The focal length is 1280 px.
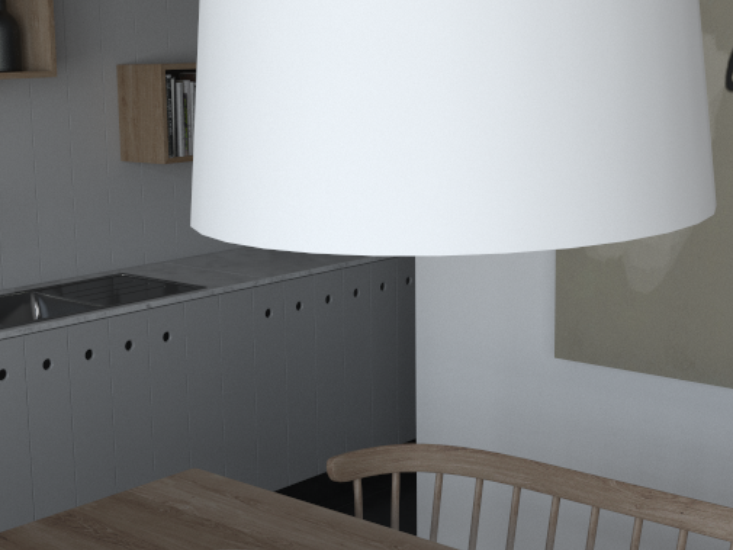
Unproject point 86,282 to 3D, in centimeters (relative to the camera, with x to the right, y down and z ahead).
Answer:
(-97, 3, 439)

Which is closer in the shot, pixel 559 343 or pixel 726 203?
pixel 726 203

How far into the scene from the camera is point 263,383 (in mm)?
4450

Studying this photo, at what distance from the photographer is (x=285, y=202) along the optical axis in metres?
0.95

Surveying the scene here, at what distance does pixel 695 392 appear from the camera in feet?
9.45

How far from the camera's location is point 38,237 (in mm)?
4359

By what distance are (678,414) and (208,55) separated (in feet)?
6.99

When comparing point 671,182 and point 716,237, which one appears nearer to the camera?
point 671,182

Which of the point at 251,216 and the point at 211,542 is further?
the point at 211,542

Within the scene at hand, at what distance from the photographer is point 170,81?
14.5ft

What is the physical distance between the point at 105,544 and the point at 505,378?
4.61ft

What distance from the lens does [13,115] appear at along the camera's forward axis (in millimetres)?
4229

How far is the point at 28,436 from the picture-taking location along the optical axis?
3.73m

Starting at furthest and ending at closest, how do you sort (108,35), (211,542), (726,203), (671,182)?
(108,35) > (726,203) > (211,542) > (671,182)

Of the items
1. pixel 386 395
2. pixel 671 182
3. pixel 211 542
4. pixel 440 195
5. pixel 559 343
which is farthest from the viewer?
pixel 386 395

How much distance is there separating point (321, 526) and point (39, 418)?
1.85 m

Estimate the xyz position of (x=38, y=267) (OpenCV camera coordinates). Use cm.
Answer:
(-113, -2, 437)

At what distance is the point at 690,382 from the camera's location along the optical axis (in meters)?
2.88

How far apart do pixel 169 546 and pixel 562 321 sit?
1280mm

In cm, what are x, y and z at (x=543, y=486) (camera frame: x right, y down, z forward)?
(31, 37, 223)

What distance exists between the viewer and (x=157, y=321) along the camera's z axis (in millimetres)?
4056

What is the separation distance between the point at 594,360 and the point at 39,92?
2.25 m

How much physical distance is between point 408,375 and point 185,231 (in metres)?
1.04
